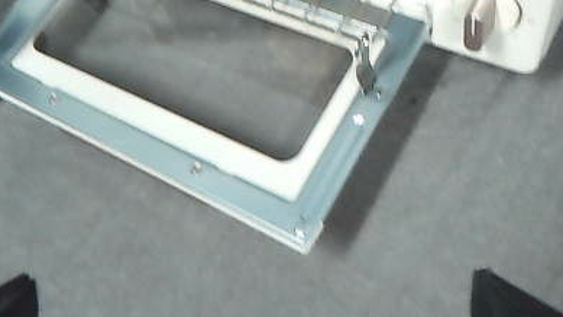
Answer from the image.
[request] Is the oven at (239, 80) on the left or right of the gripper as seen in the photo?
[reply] left
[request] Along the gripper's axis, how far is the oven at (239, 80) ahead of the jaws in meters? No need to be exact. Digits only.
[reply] 0.35
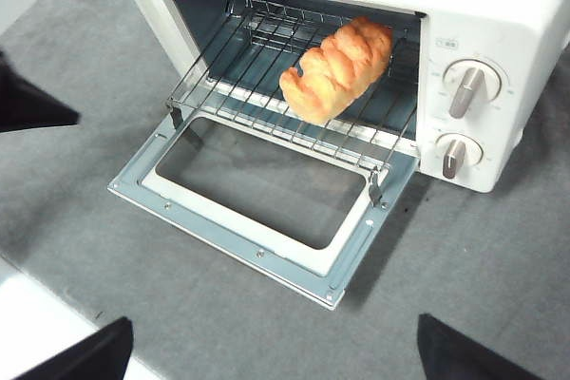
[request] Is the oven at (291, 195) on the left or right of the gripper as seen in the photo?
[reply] right
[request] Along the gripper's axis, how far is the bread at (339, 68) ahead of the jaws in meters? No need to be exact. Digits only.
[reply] 0.28
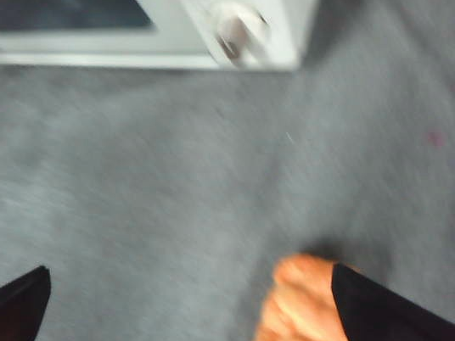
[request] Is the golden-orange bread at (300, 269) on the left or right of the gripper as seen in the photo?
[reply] right
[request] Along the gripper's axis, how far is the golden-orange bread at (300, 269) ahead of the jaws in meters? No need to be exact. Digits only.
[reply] 0.09
